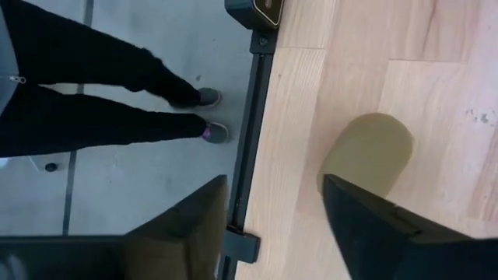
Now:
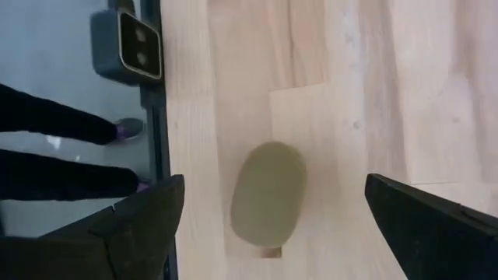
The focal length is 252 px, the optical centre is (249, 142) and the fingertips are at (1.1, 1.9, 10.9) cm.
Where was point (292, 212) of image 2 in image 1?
[383, 187]
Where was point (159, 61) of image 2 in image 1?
[280, 7]
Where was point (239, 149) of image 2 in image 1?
[337, 115]
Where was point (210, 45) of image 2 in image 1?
[336, 0]
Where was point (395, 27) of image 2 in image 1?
out of view
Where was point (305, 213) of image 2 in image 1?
[393, 193]
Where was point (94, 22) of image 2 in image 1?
out of view
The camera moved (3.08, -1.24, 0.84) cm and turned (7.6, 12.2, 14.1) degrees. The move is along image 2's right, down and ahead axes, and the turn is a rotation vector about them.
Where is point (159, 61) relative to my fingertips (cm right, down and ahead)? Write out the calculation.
Same point in image 1: (280, 7)
Lens distortion: small
With the camera's turn undone = (280, 7) rotated by (-7.6, -12.2, -14.1) degrees = (198, 49)
Disparity in x = 198 - 159 = 39 px
Pixels from centre = 198 - 249 = -51 px
Depth = (focal length · move right - pixels from centre · move ahead) / disparity = (252 · 3.08 - (-51) · 0.84) / 39 = (776.16 - (-42.84)) / 39 = 819 / 39 = 21.0 cm
Right of the camera = (x - centre x) · depth / focal length = (159 - 249) · 21.0 / 252 = -7.5 cm
Down from the camera = (y - centre y) · depth / focal length = (61 - 142) · 21.0 / 252 = -6.8 cm
From the fingertips = (right, down, depth) - fingertips = (-7.5, -6.8, 21.0) - (1.1, 1.9, 10.9) = (-8.6, -8.7, 10.1) cm
If I closed now, would that point be between the fingertips? no
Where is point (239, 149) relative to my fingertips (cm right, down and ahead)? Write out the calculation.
Same point in image 1: (337, 115)
Lens distortion: small
With the camera's turn undone = (337, 115) rotated by (-7.6, -12.2, -14.1) degrees = (275, 136)
Disparity in x = 275 - 239 = 36 px
Pixels from centre = 275 - 249 = 26 px
Depth = (focal length · move right - pixels from centre · move ahead) / disparity = (252 · 3.08 - 26 · 0.84) / 36 = (776.16 - 21.84) / 36 = 754.32 / 36 = 21.0 cm
Right of the camera = (x - centre x) · depth / focal length = (239 - 249) · 21.0 / 252 = -0.8 cm
Down from the camera = (y - centre y) · depth / focal length = (149 - 142) · 21.0 / 252 = 0.6 cm
From the fingertips = (right, down, depth) - fingertips = (-0.8, 0.6, 21.0) - (1.1, 1.9, 10.9) = (-1.9, -1.3, 10.1) cm
If I closed now, would that point be between the fingertips? no
